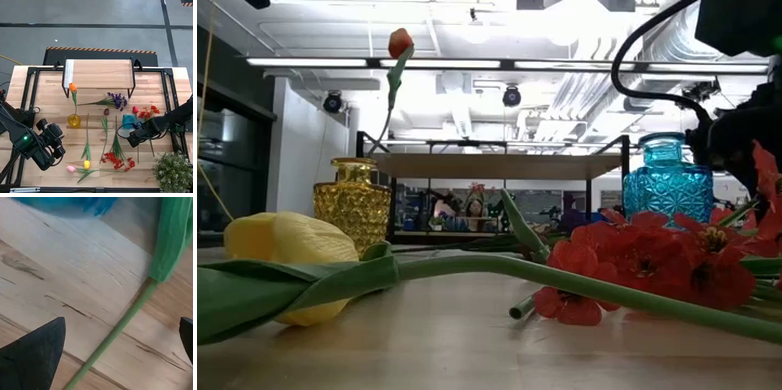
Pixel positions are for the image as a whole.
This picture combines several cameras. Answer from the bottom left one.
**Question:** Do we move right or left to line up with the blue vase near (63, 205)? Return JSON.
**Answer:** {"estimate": "left"}

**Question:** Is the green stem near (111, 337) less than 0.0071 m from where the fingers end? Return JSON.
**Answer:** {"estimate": false}

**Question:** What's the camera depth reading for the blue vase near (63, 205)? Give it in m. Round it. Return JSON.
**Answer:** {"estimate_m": 0.10}

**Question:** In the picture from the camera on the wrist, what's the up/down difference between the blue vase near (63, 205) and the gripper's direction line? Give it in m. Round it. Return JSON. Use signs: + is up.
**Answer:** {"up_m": 0.07}

